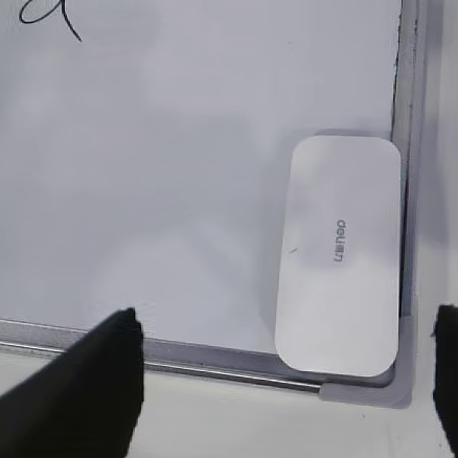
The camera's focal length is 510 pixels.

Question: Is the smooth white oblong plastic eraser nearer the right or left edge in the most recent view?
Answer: Right.

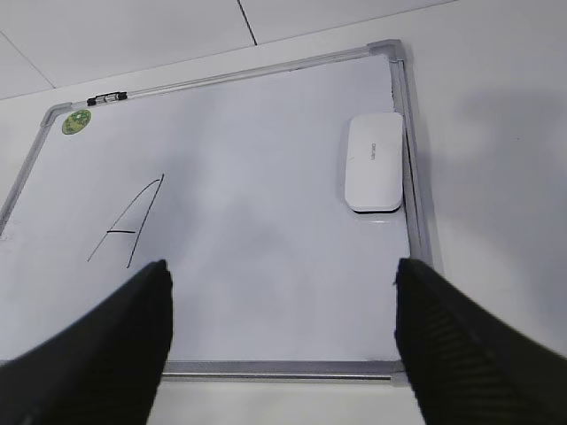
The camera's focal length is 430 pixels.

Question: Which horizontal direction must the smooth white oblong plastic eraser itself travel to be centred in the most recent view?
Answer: Left.

